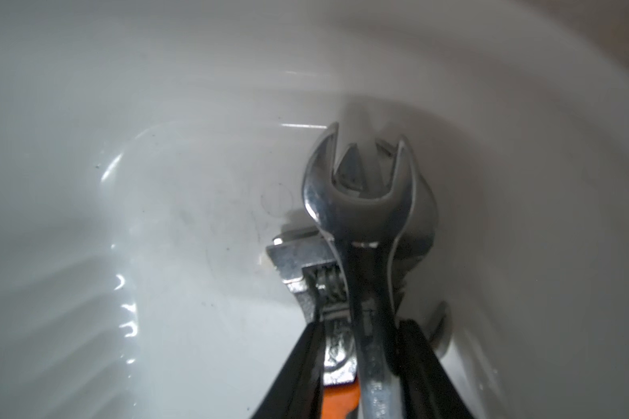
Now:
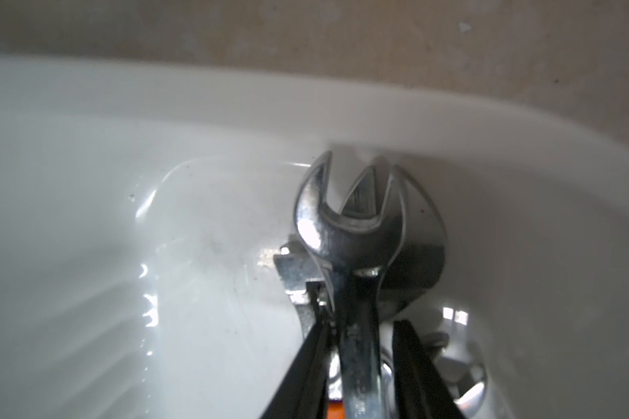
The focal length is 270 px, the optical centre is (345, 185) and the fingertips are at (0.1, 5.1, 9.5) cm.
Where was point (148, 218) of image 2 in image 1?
[115, 190]
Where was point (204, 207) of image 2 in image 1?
[171, 179]
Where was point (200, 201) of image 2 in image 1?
[167, 173]
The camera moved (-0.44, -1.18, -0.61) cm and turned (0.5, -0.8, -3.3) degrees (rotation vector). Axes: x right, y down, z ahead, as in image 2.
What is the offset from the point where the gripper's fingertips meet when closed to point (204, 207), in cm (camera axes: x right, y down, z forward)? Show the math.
Same point in image 1: (171, 179)
Lens distortion: small
Without the rotation = (171, 179) rotated by (-0.5, 0.8, 3.3) degrees = (177, 172)
Shift in y = 172 - 207 = -35 px
Pixels from centre = 172 - 185 = -13 px
Depth = (focal length * move down - pixels from centre * move ahead) / shift = (270 * (-1.18) - (-13) * (-0.61)) / (-35) = (-318.6 - 7.93) / (-35) = -326.53 / (-35) = 9.3 cm
Right of the camera = (x - centre x) * depth / focal length = (204 - 345) * 9.3 / 270 = -4.9 cm
Down from the camera = (y - centre y) * depth / focal length = (207 - 185) * 9.3 / 270 = 0.8 cm
From the fingertips = (right, down, depth) - fingertips = (-4.9, 0.8, 9.3) - (0.1, 5.1, 9.5) = (-5.0, -4.3, -0.2) cm
Would closing now pinch that exact spot? no
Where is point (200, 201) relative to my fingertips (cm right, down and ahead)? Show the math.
Same point in image 1: (167, 173)
Lens distortion: small
Without the rotation = (167, 173) rotated by (-0.5, 0.8, 3.3) degrees = (173, 165)
Shift in y = 165 - 201 = -36 px
Pixels from centre = 165 - 185 = -20 px
Depth = (focal length * move down - pixels from centre * move ahead) / shift = (270 * (-1.18) - (-20) * (-0.61)) / (-36) = (-318.6 - 12.2) / (-36) = -330.8 / (-36) = 9.2 cm
Right of the camera = (x - centre x) * depth / focal length = (200 - 345) * 9.2 / 270 = -4.9 cm
Down from the camera = (y - centre y) * depth / focal length = (201 - 185) * 9.2 / 270 = 0.5 cm
From the fingertips = (right, down, depth) - fingertips = (-4.9, 0.5, 9.2) - (0.1, 5.1, 9.5) = (-5.0, -4.6, -0.3) cm
Would closing now pinch that exact spot? no
